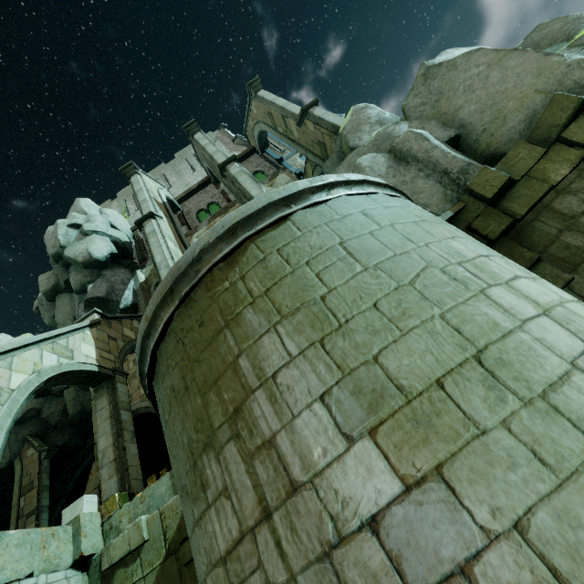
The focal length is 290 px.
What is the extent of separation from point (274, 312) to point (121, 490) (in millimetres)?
8715

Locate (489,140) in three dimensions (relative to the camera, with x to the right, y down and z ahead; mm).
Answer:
(4466, -3414, 6602)

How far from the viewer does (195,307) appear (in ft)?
10.9

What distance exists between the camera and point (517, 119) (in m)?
6.16

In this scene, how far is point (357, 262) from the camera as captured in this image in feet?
9.16

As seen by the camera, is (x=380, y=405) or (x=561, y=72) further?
(x=561, y=72)

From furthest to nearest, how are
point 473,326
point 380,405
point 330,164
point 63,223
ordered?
point 63,223
point 330,164
point 473,326
point 380,405

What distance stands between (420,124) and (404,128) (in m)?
0.40

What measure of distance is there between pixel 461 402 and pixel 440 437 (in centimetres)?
27

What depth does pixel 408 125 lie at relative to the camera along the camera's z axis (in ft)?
26.4

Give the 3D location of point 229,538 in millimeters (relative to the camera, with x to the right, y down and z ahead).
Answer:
(-482, 1904, 2252)

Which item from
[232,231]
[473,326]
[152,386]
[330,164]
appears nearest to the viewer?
[473,326]

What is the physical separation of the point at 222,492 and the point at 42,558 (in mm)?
6096

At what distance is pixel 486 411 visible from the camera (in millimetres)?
1820

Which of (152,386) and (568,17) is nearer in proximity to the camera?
(152,386)

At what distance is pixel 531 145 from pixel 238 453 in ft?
23.7

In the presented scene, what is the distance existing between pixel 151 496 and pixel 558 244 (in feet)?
31.6

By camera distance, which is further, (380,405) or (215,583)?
(215,583)

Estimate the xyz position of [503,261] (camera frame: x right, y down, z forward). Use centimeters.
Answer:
(226, -33, 313)

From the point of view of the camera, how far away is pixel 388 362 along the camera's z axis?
7.04 feet

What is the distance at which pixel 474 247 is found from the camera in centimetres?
318

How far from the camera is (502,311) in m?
2.32

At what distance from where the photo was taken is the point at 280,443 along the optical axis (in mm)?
2172
